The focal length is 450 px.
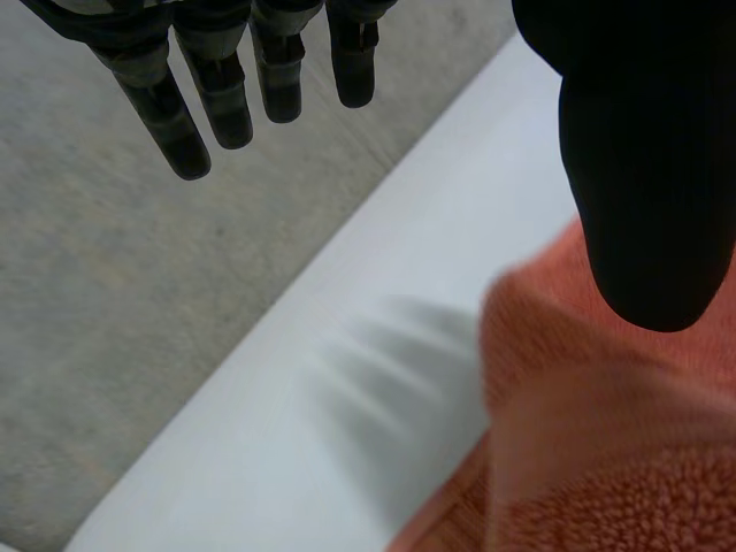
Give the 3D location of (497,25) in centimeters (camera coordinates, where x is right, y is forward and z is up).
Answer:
(18.0, 62.8, 35.7)

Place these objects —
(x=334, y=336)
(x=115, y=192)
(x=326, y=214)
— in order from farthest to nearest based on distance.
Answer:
1. (x=326, y=214)
2. (x=115, y=192)
3. (x=334, y=336)

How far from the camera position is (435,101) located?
596mm

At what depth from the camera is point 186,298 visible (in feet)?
1.598

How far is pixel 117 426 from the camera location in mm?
469

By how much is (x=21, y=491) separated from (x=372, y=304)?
400mm

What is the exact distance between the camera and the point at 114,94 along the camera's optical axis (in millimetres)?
440

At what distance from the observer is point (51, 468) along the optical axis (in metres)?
0.447

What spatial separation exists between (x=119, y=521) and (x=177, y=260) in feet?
0.821

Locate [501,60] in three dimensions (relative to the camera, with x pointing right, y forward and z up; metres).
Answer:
(0.173, 0.585, 0.287)

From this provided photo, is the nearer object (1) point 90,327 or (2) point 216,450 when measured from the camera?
(2) point 216,450

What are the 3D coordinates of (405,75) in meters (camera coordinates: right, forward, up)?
(0.046, 0.575, 0.262)

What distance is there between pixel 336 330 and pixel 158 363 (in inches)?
9.33

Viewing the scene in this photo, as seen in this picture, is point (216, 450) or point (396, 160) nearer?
point (216, 450)

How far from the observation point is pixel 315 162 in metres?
0.535

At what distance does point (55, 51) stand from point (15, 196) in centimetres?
14.0

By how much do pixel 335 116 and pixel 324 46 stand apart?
8.0 cm

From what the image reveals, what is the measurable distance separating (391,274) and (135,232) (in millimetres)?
278

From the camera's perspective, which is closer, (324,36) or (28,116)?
(28,116)

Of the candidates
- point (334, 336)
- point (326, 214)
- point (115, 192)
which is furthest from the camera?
point (326, 214)

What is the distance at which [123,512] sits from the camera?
404 millimetres

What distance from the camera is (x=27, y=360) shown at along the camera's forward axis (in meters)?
0.430

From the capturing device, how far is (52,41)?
1.363ft
